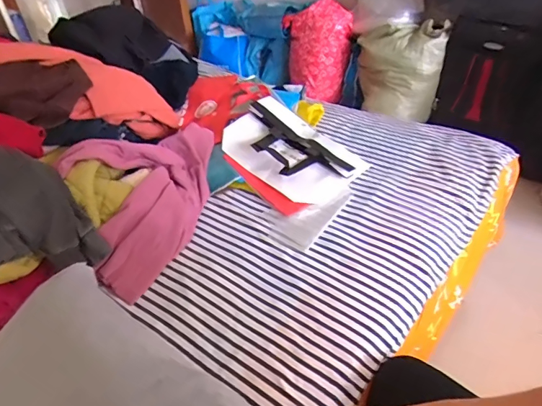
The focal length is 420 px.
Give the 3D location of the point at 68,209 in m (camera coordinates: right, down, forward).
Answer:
(-0.377, 0.013, 0.784)

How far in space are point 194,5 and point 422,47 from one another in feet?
4.070

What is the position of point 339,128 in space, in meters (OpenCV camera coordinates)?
(0.192, -0.208, 1.177)

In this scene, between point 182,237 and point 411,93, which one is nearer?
point 182,237

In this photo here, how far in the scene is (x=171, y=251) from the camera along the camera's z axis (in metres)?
0.868

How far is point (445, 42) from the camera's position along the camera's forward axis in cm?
161.2

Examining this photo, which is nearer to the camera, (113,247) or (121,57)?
(113,247)

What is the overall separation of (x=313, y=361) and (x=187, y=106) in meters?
0.865

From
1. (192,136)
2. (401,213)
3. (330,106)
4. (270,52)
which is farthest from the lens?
(270,52)

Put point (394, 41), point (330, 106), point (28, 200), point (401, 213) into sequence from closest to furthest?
point (28, 200), point (401, 213), point (330, 106), point (394, 41)

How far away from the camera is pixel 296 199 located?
968mm

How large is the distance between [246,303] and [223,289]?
0.186 feet

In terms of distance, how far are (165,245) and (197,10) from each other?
1.834 metres

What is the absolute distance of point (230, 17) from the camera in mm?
2239

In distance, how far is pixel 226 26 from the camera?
2.290 meters

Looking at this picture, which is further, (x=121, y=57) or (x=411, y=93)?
(x=411, y=93)

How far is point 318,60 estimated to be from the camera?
6.342 ft

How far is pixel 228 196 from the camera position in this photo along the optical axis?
100.0cm

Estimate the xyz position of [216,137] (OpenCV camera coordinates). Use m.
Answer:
(-0.142, -0.171, 1.105)

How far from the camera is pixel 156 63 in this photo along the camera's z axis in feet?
4.135

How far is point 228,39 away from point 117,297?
69.75 inches

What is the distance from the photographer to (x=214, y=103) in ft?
4.072

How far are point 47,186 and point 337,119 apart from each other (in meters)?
0.770
